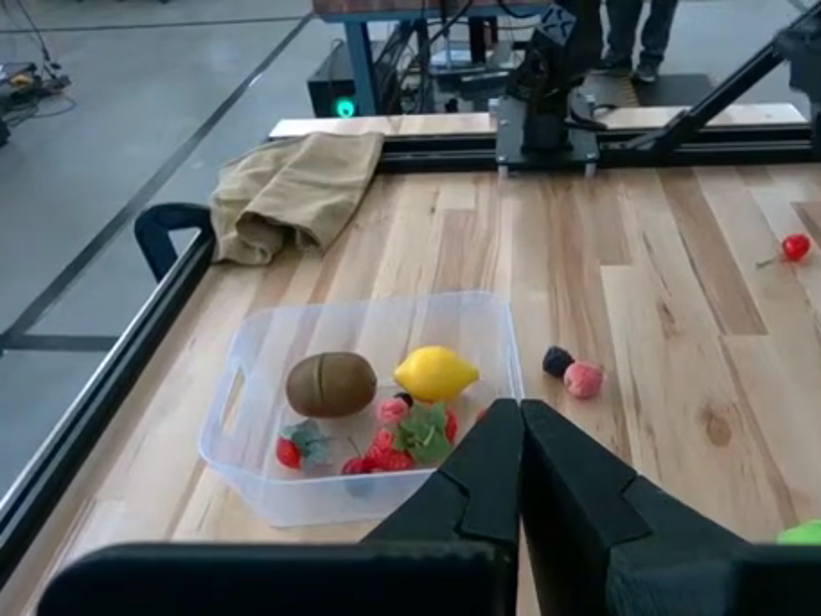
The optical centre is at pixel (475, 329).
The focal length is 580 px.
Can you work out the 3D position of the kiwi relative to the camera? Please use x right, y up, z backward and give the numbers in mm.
(-104, -35, -428)
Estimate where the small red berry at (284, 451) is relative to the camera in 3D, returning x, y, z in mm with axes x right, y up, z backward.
(-136, -88, -416)
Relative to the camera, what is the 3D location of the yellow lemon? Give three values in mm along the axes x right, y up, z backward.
(-28, -33, -429)
